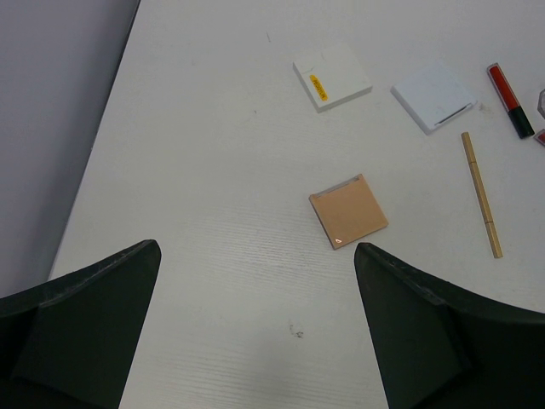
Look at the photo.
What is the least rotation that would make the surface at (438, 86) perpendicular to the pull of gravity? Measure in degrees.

1

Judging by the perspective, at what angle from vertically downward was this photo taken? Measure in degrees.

16

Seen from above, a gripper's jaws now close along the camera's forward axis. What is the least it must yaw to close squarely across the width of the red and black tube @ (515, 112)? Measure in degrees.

76

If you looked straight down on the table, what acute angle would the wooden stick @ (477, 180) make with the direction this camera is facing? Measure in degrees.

2

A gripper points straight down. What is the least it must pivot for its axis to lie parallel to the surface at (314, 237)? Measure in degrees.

90

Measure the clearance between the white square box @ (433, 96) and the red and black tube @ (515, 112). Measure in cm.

3.4

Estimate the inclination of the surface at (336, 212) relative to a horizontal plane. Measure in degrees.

1

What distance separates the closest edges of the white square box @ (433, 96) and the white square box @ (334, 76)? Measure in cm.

2.3

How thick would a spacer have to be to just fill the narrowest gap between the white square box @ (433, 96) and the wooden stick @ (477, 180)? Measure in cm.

2.1

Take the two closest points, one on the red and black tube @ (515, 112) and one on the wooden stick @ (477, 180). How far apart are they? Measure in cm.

5.6

